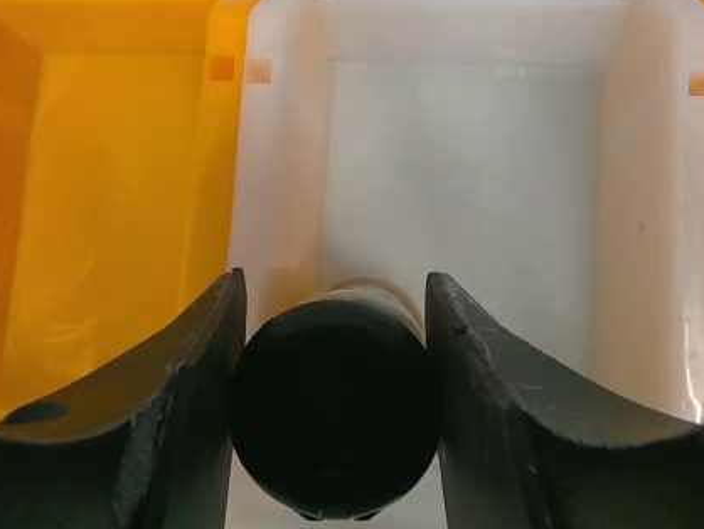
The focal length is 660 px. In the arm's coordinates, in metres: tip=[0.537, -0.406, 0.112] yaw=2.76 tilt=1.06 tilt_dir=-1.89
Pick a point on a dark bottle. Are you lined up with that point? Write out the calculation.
Dark bottle: at (334, 396)
Where the gripper would land, going straight down: (337, 290)
Offset right in the image ≈ 0.005 m
Offset up in the image ≈ -0.020 m
Image right, in the arm's axes = (cos(yaw), sin(yaw)) = (cos(2.76), sin(2.76)) = (-0.928, 0.372)
Image up, in the arm's axes = (-sin(yaw), cos(yaw)) = (-0.372, -0.928)
Move = offset right × image right + offset up × image up = 0.005 × (-0.928, 0.372) + (-0.020) × (-0.372, -0.928) = (0.003, 0.020) m
Goal = tip + move = (0.537, -0.406) + (0.003, 0.020) = (0.540, -0.386) m
Distance to move = √(0.003² + 0.020²) = 0.02022 m
Lined up (within 0.02 m)? 0.02022 ≥ 0.02, so no
